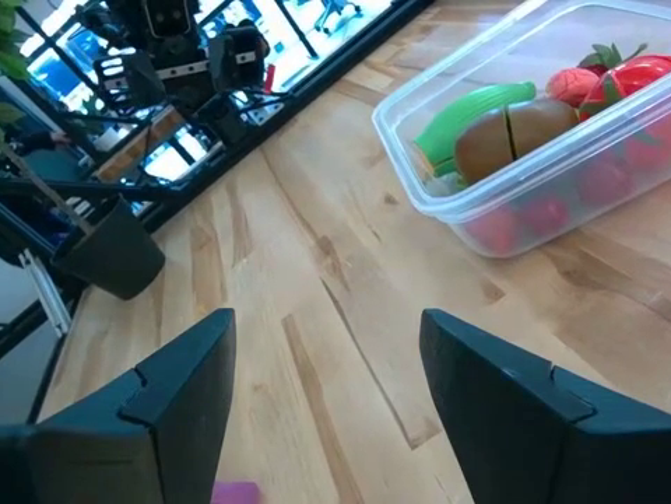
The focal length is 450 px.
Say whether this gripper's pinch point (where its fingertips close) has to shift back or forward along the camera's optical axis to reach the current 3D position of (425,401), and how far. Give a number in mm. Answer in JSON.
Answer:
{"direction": "forward", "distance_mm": 132}

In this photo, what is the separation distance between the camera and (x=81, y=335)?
1.910 feet

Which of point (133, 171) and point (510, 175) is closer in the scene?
point (510, 175)

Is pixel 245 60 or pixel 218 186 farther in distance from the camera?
pixel 218 186

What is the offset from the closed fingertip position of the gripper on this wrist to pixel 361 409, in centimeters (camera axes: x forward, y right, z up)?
(15.0, 1.3, -7.0)

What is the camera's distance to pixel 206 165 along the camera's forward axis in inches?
27.91

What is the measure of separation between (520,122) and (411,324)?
5.07 inches

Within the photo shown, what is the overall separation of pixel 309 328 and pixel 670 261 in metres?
0.213

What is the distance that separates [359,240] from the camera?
14.77 inches

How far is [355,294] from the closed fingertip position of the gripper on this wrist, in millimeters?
221

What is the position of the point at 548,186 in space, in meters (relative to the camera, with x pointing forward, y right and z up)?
(0.226, 0.102, 0.031)

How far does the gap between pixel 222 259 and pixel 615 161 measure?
37.6 cm

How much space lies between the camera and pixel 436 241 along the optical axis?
1.056ft

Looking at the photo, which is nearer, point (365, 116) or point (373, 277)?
point (373, 277)

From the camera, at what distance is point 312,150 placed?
562 mm

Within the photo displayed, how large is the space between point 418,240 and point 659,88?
163 millimetres

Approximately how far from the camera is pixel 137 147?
1.603 meters

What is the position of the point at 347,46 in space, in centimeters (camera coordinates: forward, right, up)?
(71.9, 1.7, 32.3)

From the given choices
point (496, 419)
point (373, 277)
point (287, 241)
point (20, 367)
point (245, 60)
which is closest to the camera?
point (496, 419)

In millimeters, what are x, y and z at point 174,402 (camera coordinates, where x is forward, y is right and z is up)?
(62, -23, -21)

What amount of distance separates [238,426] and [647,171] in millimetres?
280

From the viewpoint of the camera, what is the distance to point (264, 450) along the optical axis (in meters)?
0.276

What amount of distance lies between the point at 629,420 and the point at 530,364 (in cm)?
1.9

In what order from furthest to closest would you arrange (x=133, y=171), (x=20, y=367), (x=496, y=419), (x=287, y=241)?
(x=133, y=171) > (x=20, y=367) > (x=287, y=241) > (x=496, y=419)

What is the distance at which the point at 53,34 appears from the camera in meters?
2.855

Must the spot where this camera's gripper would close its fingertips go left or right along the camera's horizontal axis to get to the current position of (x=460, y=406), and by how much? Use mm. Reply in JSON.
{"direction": "right", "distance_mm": 22}

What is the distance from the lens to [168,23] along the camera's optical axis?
0.487 m
